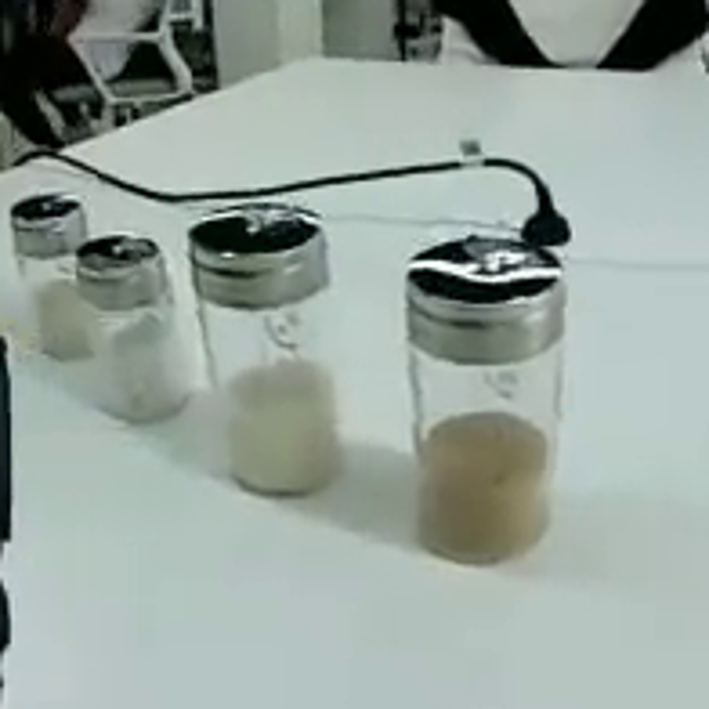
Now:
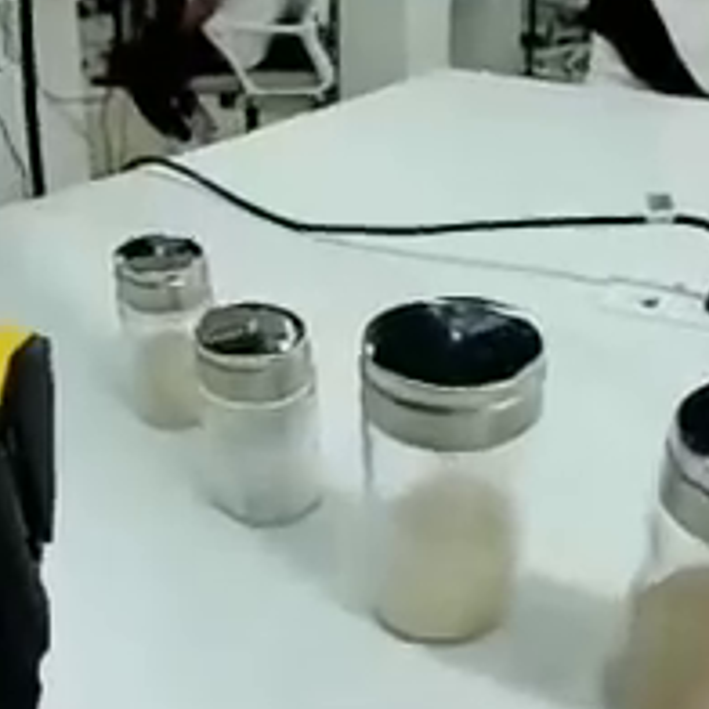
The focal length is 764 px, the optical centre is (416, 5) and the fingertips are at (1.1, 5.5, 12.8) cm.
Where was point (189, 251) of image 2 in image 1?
[71, 207]
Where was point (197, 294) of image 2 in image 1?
[77, 238]
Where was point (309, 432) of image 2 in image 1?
[181, 345]
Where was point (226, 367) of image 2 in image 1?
[99, 280]
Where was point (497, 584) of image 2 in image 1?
[338, 450]
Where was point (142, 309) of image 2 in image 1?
[36, 256]
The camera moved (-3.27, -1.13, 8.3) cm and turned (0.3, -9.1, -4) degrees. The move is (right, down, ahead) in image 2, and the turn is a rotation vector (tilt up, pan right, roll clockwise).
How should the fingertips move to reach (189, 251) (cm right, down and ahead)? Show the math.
Same point in image 1: (71, 207)
Lens distortion: large, but it mostly cancels out here
With the camera's turn undone = (71, 207) rotated by (-0.3, 9.1, 4) degrees = (196, 181)
Shift in y = 181 - 251 = -70 px
Pixels from centre = 181 - 5 = 176 px
Depth = (focal length * move down - pixels from centre * move ahead) / shift = (764 * (-1.13) - 176 * 8.3) / (-70) = (-863.32 - 1460.8) / (-70) = -2324.12 / (-70) = 33.2 cm
Right of the camera ~ -10.5 cm
Down from the camera ~ 11.5 cm
From the fingertips = (right, down, depth) - fingertips = (-10.5, 11.5, 33.2) - (1.1, 5.5, 12.8) = (-11.6, 6.0, 20.4) cm
Between the fingers? no
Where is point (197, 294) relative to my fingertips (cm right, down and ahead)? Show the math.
Same point in image 1: (77, 238)
Lens distortion: large, but it mostly cancels out here
With the camera's turn undone = (77, 238) rotated by (-0.3, 9.1, 4) degrees = (199, 210)
Shift in y = 210 - 294 = -84 px
Pixels from centre = 210 - 5 = 205 px
Depth = (focal length * move down - pixels from centre * move ahead) / shift = (764 * (-1.13) - 205 * 8.3) / (-84) = (-863.32 - 1701.5) / (-84) = -2564.82 / (-84) = 30.5 cm
Right of the camera ~ -9.5 cm
Down from the camera ~ 12.6 cm
From the fingertips = (right, down, depth) - fingertips = (-9.5, 12.6, 30.5) - (1.1, 5.5, 12.8) = (-10.6, 7.1, 17.7) cm
Between the fingers? no
